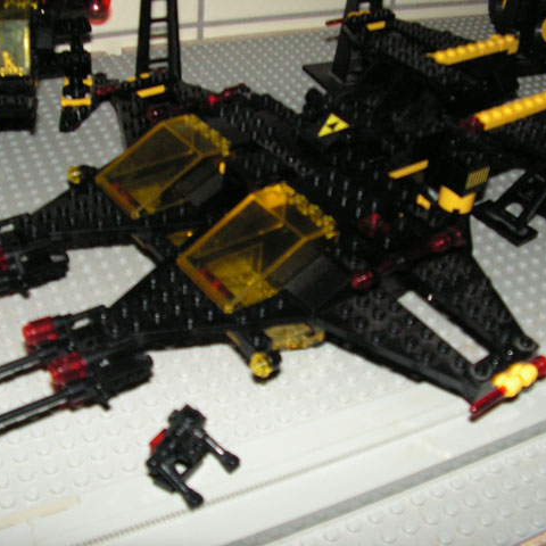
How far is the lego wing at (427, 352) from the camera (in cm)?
27.3
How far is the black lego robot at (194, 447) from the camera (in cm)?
24.2
